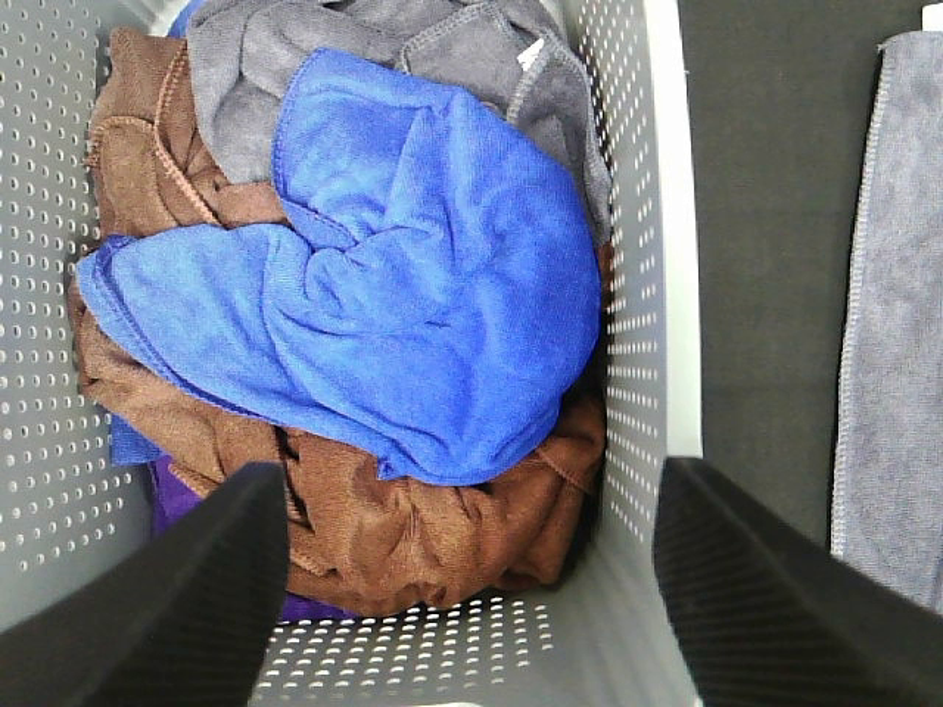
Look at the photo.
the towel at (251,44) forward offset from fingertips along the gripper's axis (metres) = 0.25
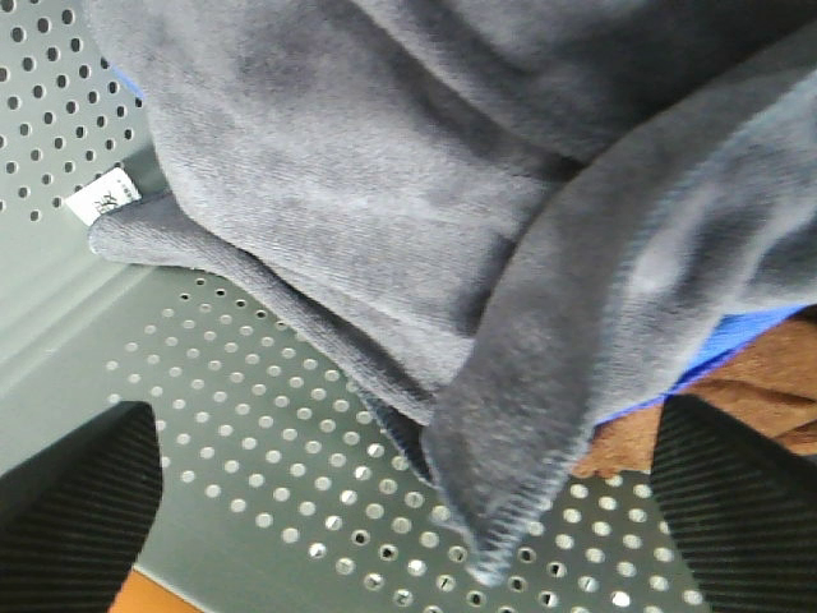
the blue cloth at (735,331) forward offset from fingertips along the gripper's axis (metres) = 0.05
